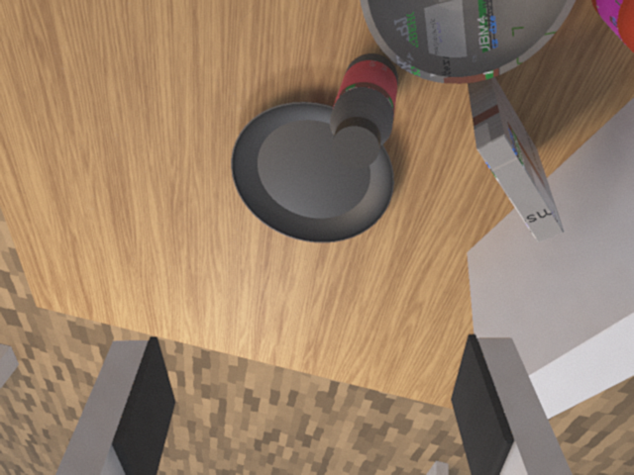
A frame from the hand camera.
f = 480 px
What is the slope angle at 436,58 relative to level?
roughly 55 deg
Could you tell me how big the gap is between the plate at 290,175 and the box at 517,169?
roughly 0.078 metres
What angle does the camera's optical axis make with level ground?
roughly 49 deg
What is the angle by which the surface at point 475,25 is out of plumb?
roughly 66 deg
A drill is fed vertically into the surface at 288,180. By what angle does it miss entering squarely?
roughly 0 deg
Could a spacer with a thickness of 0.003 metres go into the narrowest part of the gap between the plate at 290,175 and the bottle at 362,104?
yes
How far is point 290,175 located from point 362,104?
roughly 0.154 metres
